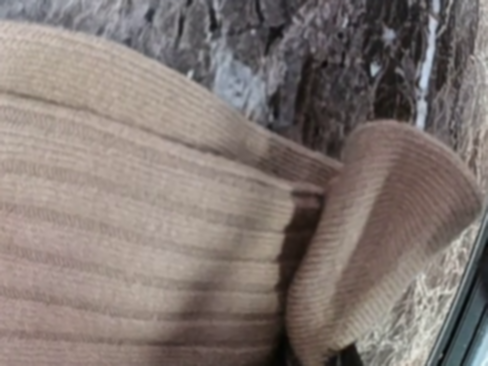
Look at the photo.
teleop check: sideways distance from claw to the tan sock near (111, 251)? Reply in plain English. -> The lateral shift required before the jaws line up with the tan sock near (111, 251) is 3.5 cm left.
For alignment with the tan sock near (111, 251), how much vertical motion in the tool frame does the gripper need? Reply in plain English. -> The up/down offset of the tan sock near (111, 251) from the tool axis, in the gripper's own frame, is 4.3 cm up.
